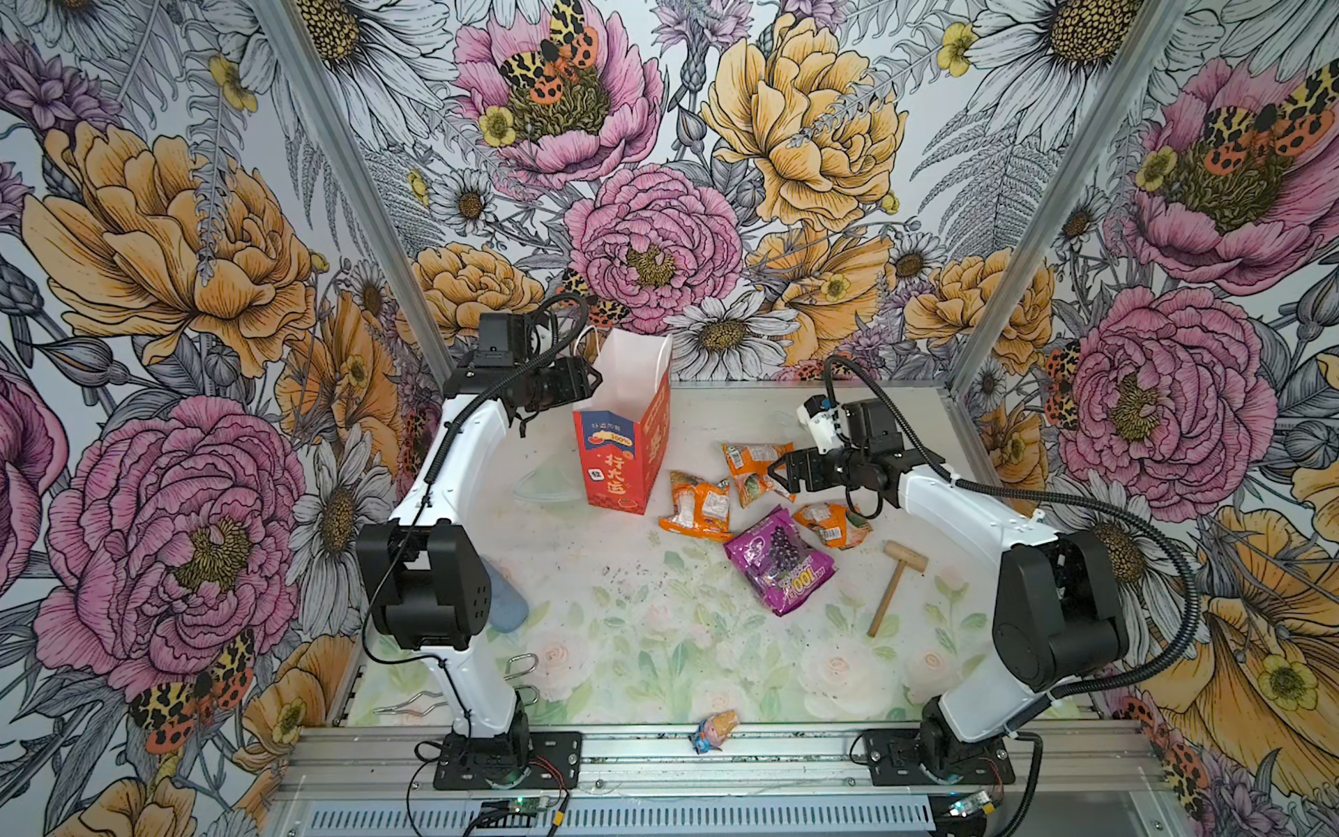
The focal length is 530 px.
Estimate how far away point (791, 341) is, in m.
1.19
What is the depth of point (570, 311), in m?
1.12
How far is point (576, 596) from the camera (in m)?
0.91
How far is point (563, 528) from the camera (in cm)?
100.7
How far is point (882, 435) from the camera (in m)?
0.73
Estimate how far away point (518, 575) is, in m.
0.94
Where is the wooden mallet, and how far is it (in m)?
(906, 556), 0.942 m
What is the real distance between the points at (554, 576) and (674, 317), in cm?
57.7
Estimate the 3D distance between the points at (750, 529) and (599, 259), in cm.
59.0
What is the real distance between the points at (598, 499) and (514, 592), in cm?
21.7
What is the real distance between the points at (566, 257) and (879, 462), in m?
0.70
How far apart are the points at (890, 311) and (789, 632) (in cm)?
69.7
